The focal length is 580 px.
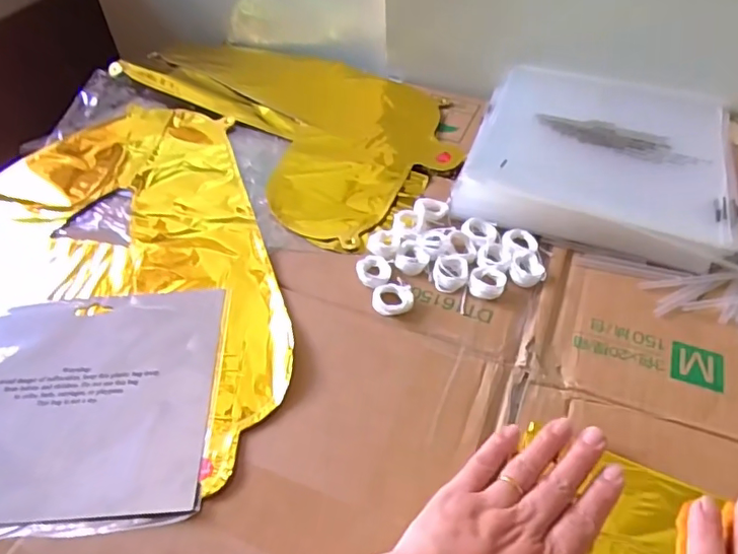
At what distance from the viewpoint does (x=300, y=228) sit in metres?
0.495

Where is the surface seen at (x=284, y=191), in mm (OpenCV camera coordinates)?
(-76, -77, 523)

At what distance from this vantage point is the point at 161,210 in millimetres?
523

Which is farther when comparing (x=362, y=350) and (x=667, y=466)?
(x=362, y=350)

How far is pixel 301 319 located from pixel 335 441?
0.099m

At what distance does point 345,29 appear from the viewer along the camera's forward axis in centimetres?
74.4

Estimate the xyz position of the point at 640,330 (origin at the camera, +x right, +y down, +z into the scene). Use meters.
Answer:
(0.196, 0.038, 0.419)

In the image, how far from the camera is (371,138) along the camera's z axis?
58.4 cm

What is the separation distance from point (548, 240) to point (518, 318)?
8.9cm

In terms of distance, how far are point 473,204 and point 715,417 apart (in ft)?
0.761

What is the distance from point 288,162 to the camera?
0.552 metres

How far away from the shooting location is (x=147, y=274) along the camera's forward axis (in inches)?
18.43

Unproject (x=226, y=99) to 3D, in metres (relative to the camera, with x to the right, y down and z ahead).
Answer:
(-0.155, -0.193, 0.632)

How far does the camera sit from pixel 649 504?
0.333 meters

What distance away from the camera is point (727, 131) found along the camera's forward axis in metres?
0.547

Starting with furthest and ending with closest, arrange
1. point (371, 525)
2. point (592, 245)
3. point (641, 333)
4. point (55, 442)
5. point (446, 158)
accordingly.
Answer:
point (446, 158) > point (592, 245) > point (641, 333) > point (55, 442) > point (371, 525)

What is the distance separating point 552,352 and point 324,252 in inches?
7.68

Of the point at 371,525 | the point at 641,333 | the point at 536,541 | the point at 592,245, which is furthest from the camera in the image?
the point at 592,245

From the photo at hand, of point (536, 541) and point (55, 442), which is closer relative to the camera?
point (536, 541)

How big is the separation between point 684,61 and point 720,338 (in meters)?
0.322

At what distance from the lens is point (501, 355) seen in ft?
1.332

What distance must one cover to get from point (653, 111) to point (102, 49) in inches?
37.52

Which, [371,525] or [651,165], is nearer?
[371,525]
